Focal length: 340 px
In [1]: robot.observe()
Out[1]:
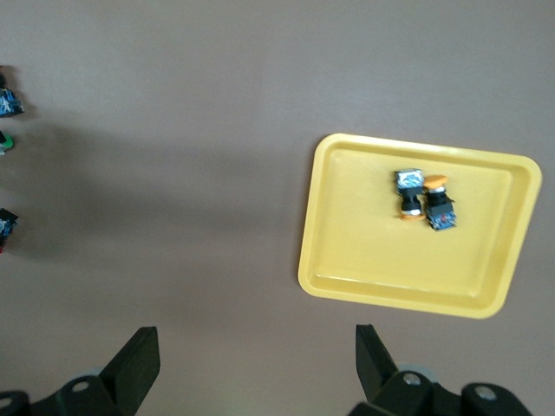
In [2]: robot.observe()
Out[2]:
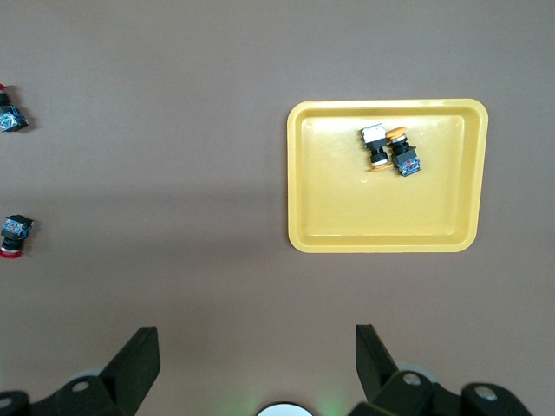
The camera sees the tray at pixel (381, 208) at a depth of 0.61 m.
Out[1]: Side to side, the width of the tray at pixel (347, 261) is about 0.33 m.
